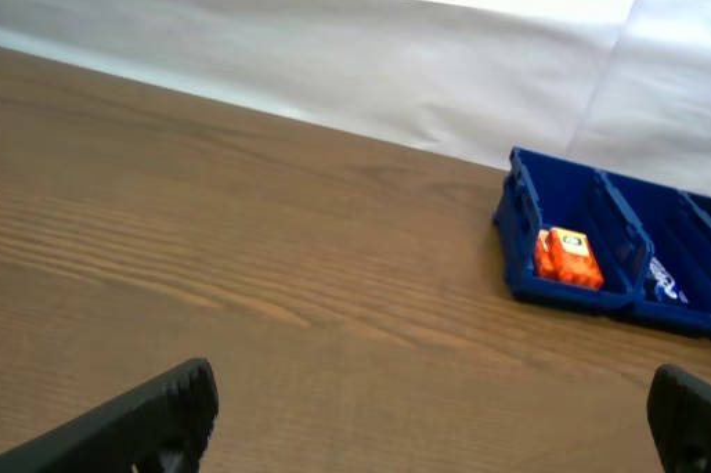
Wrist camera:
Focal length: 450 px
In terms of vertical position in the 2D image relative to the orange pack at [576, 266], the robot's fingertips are further down.
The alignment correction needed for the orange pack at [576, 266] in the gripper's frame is 11 centimeters right and 13 centimeters down.
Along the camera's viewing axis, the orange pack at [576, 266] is 38 centimeters out.
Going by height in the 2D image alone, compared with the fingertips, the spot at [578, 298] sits higher.
